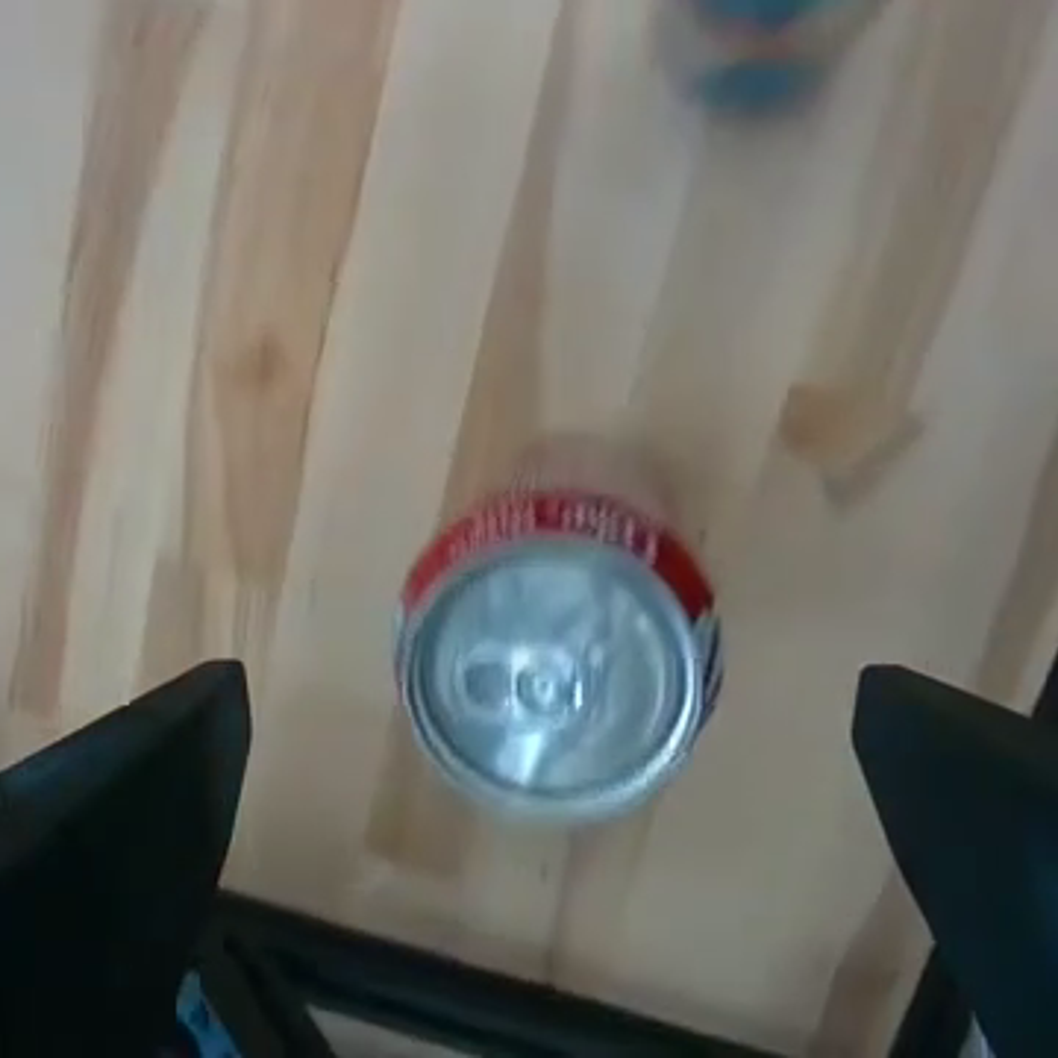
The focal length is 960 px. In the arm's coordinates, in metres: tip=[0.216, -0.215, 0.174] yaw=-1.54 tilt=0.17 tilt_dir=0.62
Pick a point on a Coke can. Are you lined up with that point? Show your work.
Coke can: at (559, 621)
Going straight down, the gripper lands at: (558, 576)
Offset right in the picture ~ 0.001 m
Offset up in the picture ~ -0.008 m
Picture right, in the arm's axes = (cos(yaw), sin(yaw)) = (cos(-1.54), sin(-1.54)) = (0.031, -1.000)
Picture up, in the arm's axes = (-sin(yaw), cos(yaw)) = (1.000, 0.031)
Move = offset right * picture right + offset up * picture up = 0.001 * (0.031, -1.000) + (-0.008) * (1.000, 0.031) = (-0.008, -0.001) m
New position = tip + move = (0.216, -0.215) + (-0.008, -0.001) = (0.208, -0.216) m
Distance to move = sqrt((-0.008)**2 + (-0.001)**2) = 0.008 m
Lined up (within 0.02 m)? 0.008 < 0.02, so yes
